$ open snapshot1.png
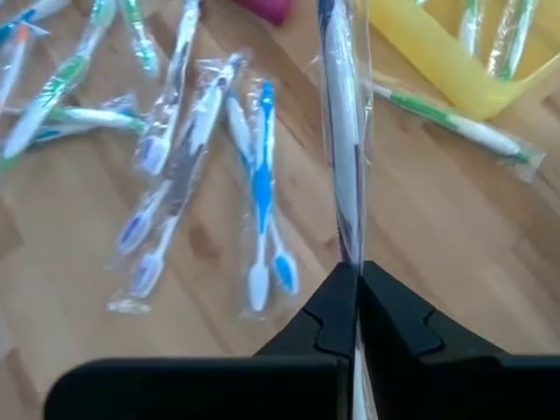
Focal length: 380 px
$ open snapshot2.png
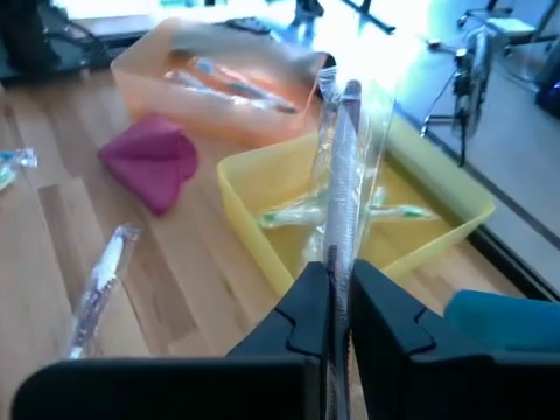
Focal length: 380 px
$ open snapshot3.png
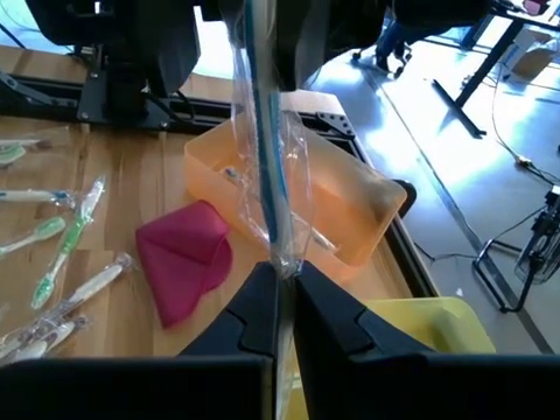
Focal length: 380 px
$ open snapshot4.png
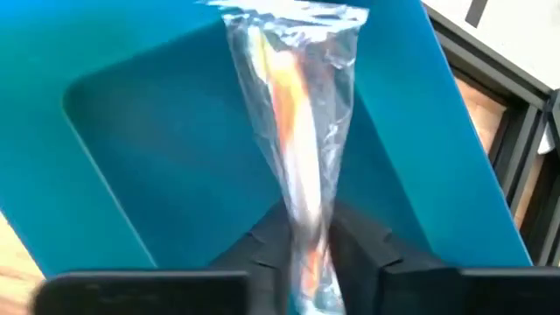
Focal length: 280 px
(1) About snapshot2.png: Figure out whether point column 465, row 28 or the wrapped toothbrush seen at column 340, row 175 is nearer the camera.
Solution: The wrapped toothbrush seen at column 340, row 175.
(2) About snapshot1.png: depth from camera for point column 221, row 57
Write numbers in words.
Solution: Thirty-five centimetres.
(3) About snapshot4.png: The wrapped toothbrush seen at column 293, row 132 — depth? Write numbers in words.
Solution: Nine centimetres.
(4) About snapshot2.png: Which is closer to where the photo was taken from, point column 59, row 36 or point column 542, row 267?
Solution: Point column 59, row 36.
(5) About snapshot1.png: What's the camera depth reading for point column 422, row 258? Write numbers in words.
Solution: Twenty-six centimetres.
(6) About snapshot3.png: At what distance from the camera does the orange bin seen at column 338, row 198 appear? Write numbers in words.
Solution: Fifty-seven centimetres.
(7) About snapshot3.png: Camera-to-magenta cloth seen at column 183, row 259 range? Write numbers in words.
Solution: Forty-one centimetres.
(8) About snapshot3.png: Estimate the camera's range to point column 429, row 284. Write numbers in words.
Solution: Forty-nine centimetres.
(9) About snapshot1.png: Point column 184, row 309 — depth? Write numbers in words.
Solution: Twenty-nine centimetres.
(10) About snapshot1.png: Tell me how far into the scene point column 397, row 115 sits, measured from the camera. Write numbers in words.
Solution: Thirty centimetres.
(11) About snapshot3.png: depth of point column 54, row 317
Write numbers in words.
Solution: Thirty-three centimetres.
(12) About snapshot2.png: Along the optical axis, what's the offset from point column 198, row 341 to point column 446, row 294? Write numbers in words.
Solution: Six centimetres.
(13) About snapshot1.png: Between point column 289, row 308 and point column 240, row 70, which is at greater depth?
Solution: Point column 240, row 70.
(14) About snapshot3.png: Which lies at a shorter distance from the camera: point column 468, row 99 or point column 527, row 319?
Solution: Point column 527, row 319.
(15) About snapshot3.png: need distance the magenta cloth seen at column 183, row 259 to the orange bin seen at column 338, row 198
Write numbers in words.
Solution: Twenty-six centimetres.
